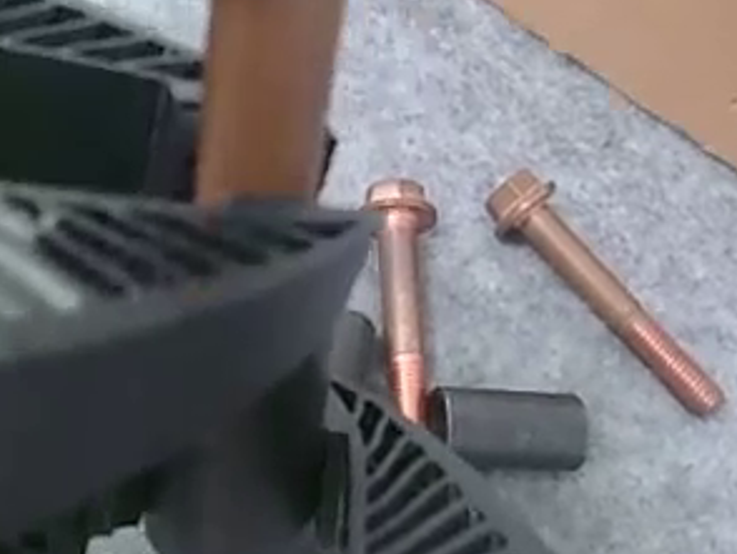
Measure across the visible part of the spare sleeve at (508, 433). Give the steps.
Physical size ≈ 1.7 cm
Endpoints: (508, 389), (508, 467)
Apparent size = 467 - 389 = 78 px
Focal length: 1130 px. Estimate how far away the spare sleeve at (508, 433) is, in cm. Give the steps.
Distance = focal length × physical size / apparent size = 1130 × 1.7 / 78 = 24.6 cm
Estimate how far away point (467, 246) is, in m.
0.298
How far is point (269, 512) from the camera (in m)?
0.116
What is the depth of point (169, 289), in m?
0.074
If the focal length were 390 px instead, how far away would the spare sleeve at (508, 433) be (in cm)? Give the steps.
Distance = focal length × physical size / apparent size = 390 × 1.7 / 78 = 8.5 cm
